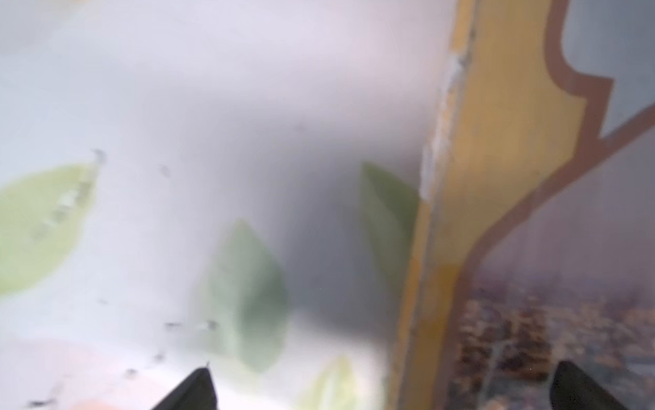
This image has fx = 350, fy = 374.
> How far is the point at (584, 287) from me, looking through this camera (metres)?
It's 0.090 m away.
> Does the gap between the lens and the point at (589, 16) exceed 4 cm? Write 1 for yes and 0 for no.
1
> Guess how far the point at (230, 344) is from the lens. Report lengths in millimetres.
The point at (230, 344) sits about 114 mm away.
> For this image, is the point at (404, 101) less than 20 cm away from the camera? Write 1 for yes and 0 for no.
1
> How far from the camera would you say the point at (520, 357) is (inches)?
3.9 in or so.
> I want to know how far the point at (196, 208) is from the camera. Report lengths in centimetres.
Its depth is about 10.3 cm.
